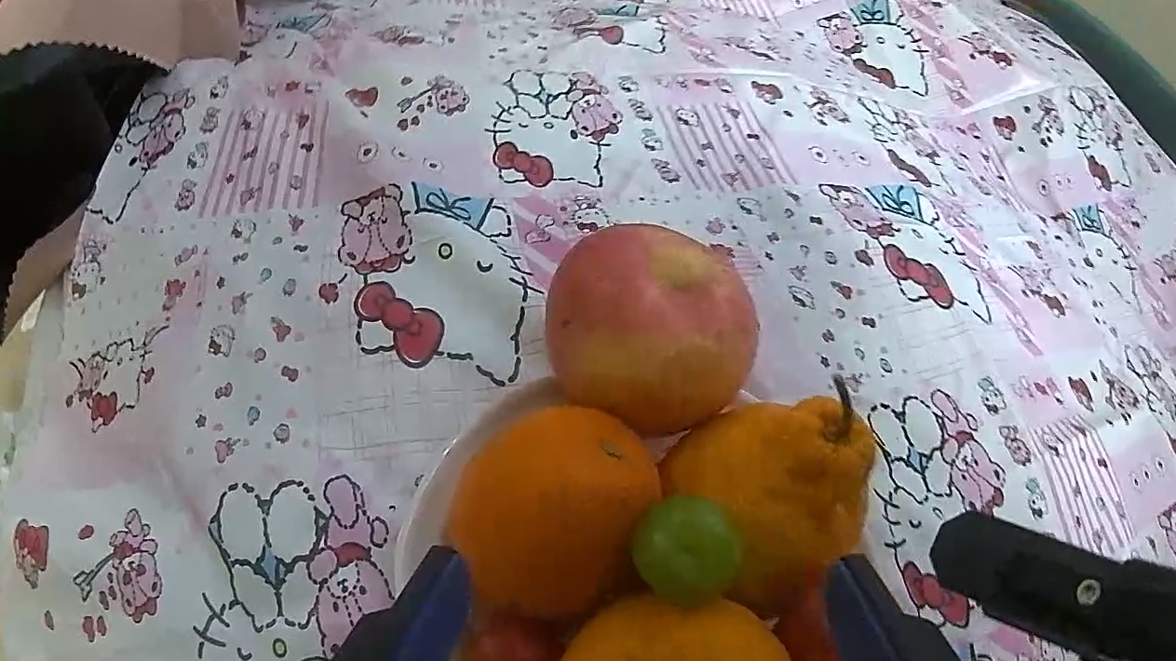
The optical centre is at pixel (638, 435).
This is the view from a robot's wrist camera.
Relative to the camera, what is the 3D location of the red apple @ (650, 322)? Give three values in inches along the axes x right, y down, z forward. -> (0.1, -1.1, 7.3)
